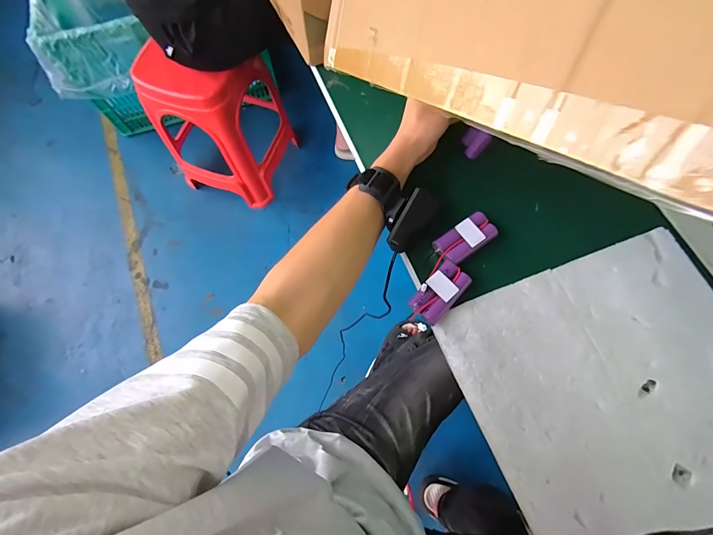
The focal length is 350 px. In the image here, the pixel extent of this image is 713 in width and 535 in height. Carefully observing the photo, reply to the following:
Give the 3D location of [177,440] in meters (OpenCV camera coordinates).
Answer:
(-0.096, 0.093, 0.186)

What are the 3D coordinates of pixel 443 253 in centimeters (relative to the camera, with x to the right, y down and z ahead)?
(9.5, -1.5, 38.2)

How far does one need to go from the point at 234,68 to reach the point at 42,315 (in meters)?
0.99

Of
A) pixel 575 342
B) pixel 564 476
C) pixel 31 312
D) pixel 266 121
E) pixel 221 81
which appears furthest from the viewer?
pixel 266 121

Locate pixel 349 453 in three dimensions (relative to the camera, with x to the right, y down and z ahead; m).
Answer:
(-0.010, 0.252, 0.471)

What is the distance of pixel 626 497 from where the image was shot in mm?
302

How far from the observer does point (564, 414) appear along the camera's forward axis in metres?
0.33

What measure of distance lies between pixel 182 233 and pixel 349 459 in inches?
39.92

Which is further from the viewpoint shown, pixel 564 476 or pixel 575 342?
pixel 575 342

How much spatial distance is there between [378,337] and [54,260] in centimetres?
117.2

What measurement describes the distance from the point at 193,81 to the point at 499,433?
97.4 centimetres

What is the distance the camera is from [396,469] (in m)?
0.51

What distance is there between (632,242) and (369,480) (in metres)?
0.43

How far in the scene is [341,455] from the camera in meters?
0.47

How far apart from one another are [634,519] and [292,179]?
4.035ft

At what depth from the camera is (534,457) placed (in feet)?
1.04

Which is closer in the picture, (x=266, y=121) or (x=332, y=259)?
(x=332, y=259)

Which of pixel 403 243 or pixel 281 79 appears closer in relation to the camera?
pixel 403 243

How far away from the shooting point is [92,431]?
170 millimetres

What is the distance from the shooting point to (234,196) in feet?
4.13

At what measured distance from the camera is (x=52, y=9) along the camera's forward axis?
1.09 metres

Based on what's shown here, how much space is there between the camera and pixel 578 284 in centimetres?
36.8

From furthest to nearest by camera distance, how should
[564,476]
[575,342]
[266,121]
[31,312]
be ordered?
[266,121] → [31,312] → [575,342] → [564,476]
